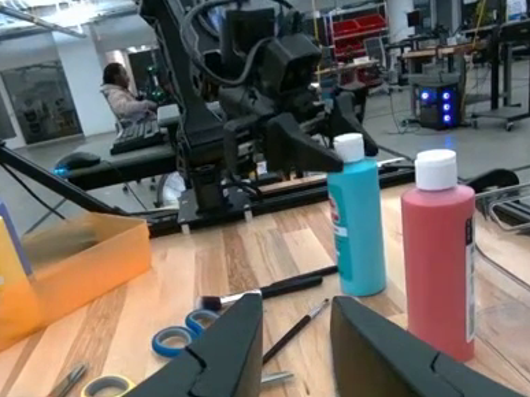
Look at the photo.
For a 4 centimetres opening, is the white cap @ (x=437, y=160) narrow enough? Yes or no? yes
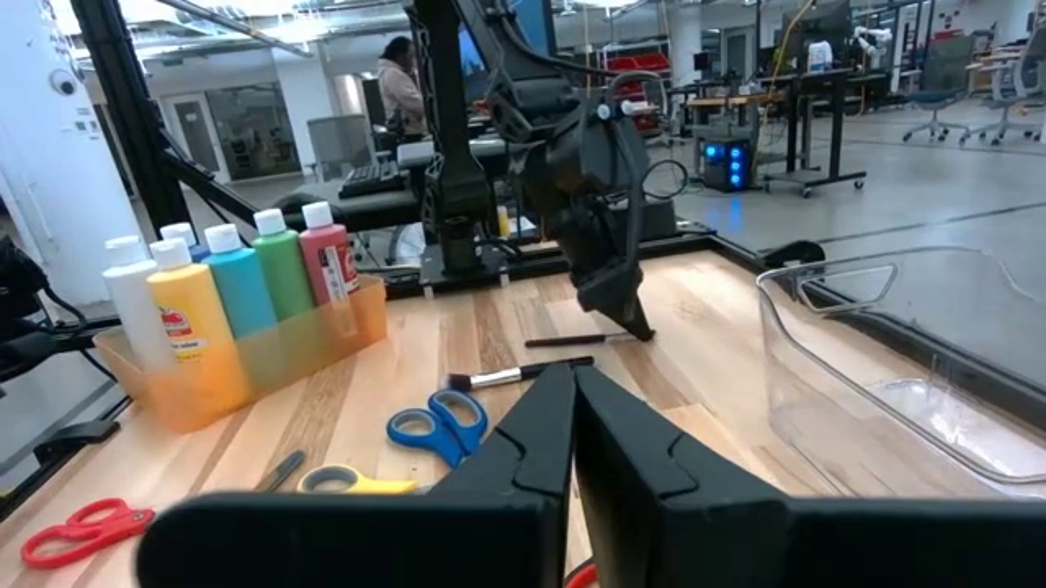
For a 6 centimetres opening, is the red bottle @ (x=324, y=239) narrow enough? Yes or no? yes
